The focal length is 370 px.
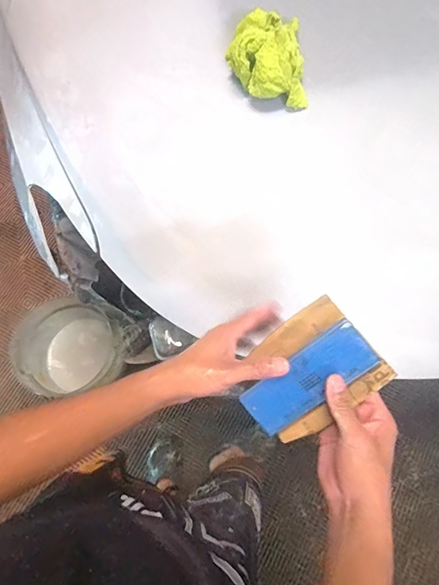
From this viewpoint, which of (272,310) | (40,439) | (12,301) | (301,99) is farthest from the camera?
(12,301)

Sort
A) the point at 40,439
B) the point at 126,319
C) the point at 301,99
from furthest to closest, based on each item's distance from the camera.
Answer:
the point at 126,319
the point at 301,99
the point at 40,439

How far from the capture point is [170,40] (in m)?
0.66

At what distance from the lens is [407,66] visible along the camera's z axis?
25.06 inches

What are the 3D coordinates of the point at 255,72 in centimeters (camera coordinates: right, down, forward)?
(5.6, -34.2, 57.6)

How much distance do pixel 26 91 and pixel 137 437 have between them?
1053 millimetres

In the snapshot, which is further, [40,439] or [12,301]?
[12,301]

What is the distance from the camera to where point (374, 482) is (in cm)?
34.2

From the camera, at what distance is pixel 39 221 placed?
779 mm

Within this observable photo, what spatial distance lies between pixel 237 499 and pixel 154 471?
2.268 feet

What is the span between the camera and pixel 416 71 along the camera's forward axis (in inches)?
25.00

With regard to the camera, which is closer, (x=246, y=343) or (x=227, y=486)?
(x=246, y=343)

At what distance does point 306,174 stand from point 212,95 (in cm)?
21.5

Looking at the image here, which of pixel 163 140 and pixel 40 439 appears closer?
pixel 40 439

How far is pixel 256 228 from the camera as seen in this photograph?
643 mm

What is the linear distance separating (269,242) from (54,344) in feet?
3.15

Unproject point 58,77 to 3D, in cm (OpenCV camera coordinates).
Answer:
(-27.6, -36.8, 63.3)

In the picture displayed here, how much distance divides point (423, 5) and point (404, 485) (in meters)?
1.41

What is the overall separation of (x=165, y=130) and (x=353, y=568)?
0.65 meters

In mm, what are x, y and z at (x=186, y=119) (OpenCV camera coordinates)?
(-58, -303, 647)

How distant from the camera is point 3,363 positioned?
1.40 m

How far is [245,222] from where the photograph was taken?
25.37 inches

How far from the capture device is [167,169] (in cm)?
65.5
